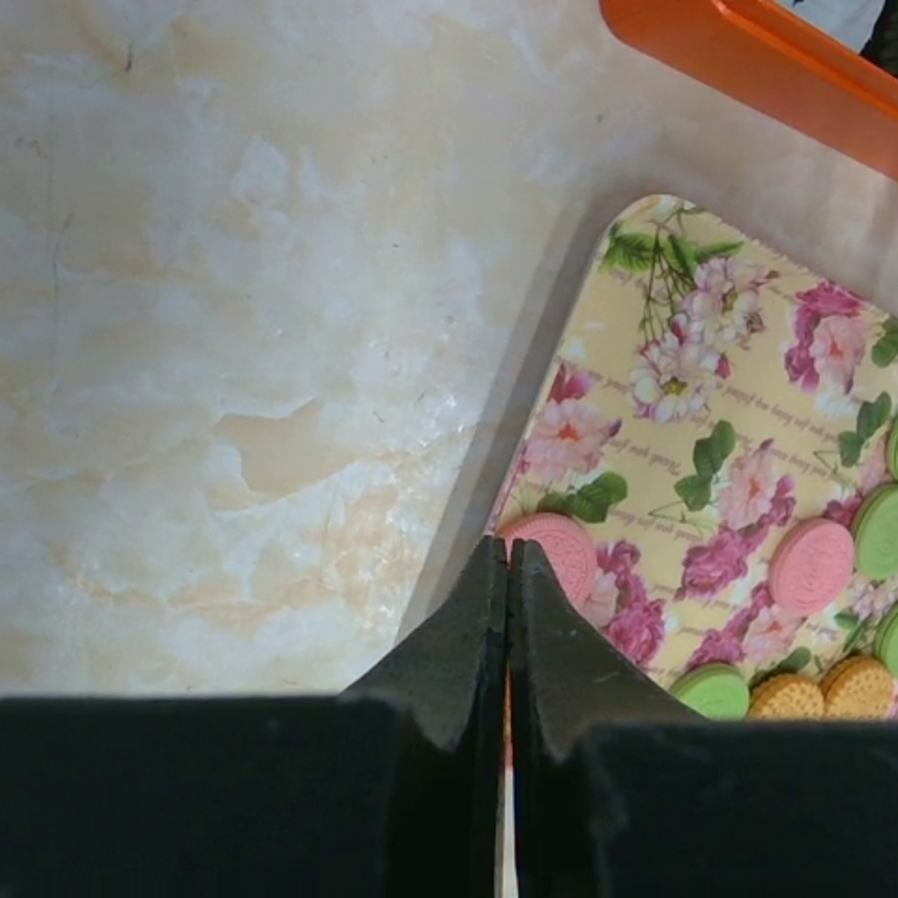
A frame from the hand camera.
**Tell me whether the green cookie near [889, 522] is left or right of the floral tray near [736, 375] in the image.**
right

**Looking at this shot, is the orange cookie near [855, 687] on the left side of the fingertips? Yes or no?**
no

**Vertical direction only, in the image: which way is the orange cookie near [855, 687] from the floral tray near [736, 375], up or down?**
down

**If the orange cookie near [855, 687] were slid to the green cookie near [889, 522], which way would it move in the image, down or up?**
up

